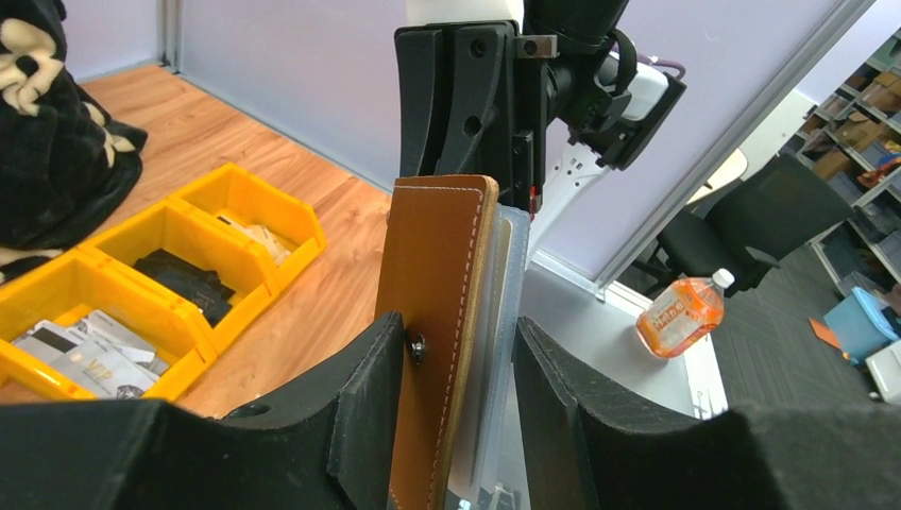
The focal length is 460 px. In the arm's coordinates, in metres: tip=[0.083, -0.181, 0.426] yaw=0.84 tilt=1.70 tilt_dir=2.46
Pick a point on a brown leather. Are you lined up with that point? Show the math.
Brown leather: pixel (442, 206)
Where the gripper would land, going straight down: (456, 316)
Error right in the picture ~ -0.017 m
Error up in the picture ~ 0.014 m
Picture right, in the arm's axes = (cos(yaw), sin(yaw)) = (cos(0.84), sin(0.84)) = (0.667, 0.745)
Picture up, in the arm's axes = (-sin(yaw), cos(yaw)) = (-0.745, 0.667)
Move = error right * picture right + error up * picture up = -0.017 * (0.667, 0.745) + 0.014 * (-0.745, 0.667) = (-0.022, -0.003) m
New position = tip + move = (0.083, -0.181) + (-0.022, -0.003) = (0.061, -0.184) m
Distance to move = sqrt((-0.022)**2 + (-0.003)**2) = 0.022 m
Lined up (within 0.02 m)? 0.022 >= 0.02, so no
